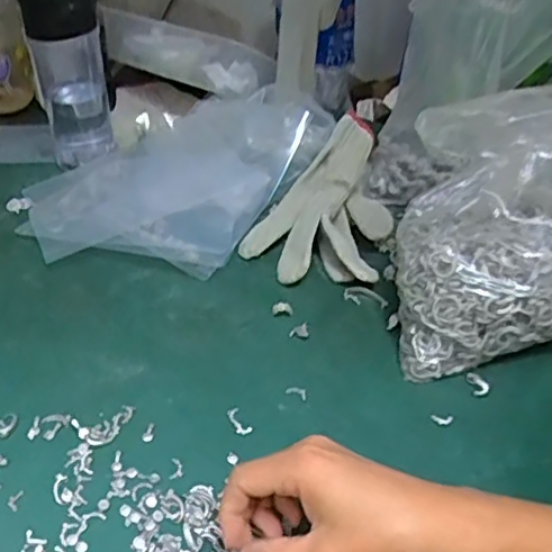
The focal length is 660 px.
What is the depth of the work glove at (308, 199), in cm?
60.7
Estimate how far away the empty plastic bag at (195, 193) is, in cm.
64.6
